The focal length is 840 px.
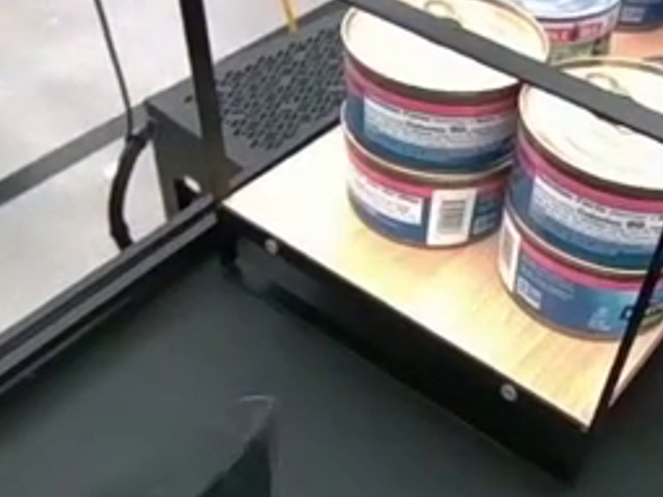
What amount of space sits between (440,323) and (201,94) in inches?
5.45

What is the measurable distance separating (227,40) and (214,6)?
0.589ft

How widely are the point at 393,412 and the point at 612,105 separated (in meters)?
0.186

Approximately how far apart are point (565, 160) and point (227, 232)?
18.0 cm

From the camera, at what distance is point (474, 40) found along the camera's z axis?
0.254 m

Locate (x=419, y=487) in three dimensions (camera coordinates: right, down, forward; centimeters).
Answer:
(3.7, 9.9, 34.1)

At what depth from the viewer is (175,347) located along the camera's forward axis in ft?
1.303

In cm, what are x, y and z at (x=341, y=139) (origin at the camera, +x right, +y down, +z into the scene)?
(0.6, -5.5, 43.8)

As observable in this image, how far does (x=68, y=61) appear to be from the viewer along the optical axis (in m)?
2.139

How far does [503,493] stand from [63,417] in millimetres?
189

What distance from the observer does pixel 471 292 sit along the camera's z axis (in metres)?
0.359

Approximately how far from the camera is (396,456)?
1.157ft

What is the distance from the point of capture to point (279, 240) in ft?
1.269

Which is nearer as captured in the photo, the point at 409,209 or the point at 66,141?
the point at 409,209

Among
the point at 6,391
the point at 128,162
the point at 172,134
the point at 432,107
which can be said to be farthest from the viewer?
the point at 128,162

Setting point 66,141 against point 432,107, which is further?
point 66,141

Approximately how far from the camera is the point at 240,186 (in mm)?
441

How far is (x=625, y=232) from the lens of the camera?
0.296 m

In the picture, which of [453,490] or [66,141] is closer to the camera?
[453,490]

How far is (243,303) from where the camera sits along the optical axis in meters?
0.417

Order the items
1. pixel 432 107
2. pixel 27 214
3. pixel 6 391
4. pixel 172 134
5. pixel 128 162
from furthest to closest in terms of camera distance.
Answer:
pixel 27 214 → pixel 128 162 → pixel 172 134 → pixel 6 391 → pixel 432 107

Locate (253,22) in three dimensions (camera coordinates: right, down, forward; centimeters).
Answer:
(-20.0, -59.2, 228.5)

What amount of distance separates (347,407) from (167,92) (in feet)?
2.568
